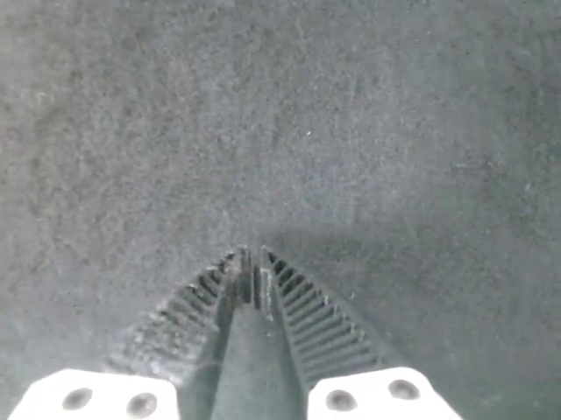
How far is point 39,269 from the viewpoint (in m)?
0.135

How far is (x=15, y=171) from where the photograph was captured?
5.41 inches

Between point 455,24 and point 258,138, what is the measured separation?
8.0 cm

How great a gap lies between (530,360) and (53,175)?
17.2 centimetres

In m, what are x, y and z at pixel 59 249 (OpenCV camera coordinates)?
(-0.073, 0.016, 0.135)

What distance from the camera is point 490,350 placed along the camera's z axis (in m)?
0.132

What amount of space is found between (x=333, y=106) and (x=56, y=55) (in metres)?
0.099

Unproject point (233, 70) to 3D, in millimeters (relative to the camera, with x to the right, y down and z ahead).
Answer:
(-15, -46, 139)

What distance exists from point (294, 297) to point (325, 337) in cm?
1.6

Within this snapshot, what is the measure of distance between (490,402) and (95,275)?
13.8 centimetres

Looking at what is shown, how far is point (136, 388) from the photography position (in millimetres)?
74

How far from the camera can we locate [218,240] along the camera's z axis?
0.135m

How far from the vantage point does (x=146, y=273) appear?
0.441 feet

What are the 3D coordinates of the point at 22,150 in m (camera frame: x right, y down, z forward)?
(-0.087, -0.018, 0.138)

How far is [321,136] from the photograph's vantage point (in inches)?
5.42

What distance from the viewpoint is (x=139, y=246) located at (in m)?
0.135

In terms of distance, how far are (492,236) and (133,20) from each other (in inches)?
5.69

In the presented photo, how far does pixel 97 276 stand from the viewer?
5.30 inches
